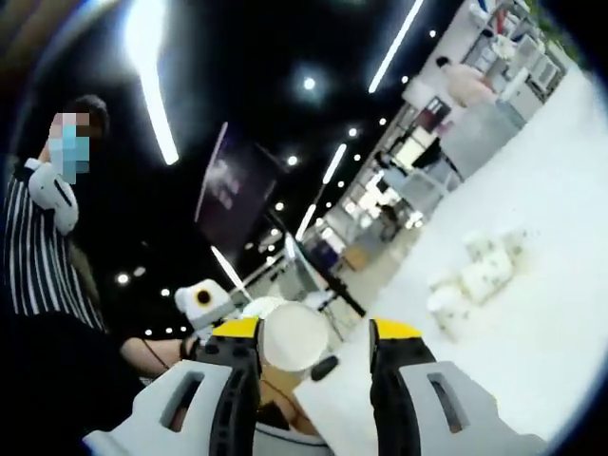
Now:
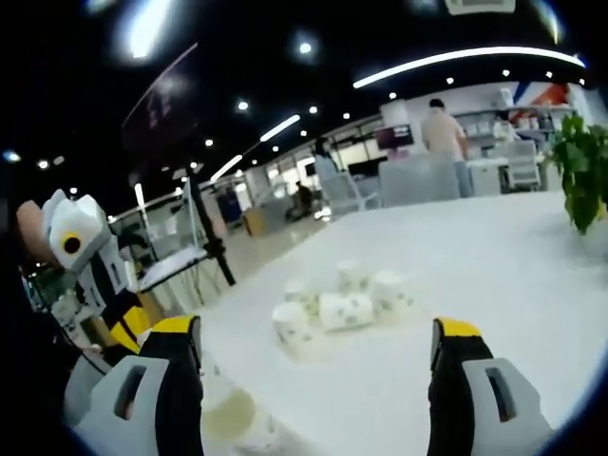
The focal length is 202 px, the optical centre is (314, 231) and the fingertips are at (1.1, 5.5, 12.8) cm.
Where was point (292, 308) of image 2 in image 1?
[443, 294]
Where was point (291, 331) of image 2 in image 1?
[450, 314]
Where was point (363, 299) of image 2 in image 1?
[498, 256]
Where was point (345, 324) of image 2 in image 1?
[492, 286]
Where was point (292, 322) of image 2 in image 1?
[447, 306]
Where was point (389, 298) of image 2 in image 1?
[518, 241]
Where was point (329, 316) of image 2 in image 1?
[477, 286]
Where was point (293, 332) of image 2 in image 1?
[451, 315]
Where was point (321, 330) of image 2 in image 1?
[474, 302]
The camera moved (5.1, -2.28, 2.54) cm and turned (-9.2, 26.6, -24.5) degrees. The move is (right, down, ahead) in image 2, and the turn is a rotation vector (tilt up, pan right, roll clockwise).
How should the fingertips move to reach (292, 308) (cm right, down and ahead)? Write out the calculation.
Same point in image 1: (443, 294)
Lens distortion: too large to triangulate
Depth by eye ≈ 29.1 cm
Right of the camera ≈ -3.4 cm
Down from the camera ≈ 11.7 cm
From the fingertips = (right, down, depth) − fingertips = (-3.4, 11.7, 29.1) − (1.1, 5.5, 12.8) = (-4.5, 6.2, 16.3) cm
Between the fingers? no
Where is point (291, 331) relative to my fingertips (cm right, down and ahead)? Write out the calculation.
Same point in image 1: (450, 314)
Lens distortion: too large to triangulate
Depth by eye ≈ 26.3 cm
Right of the camera ≈ -3.3 cm
Down from the camera ≈ 14.2 cm
From the fingertips = (right, down, depth) − fingertips = (-3.3, 14.2, 26.3) − (1.1, 5.5, 12.8) = (-4.4, 8.7, 13.5) cm
Between the fingers? no
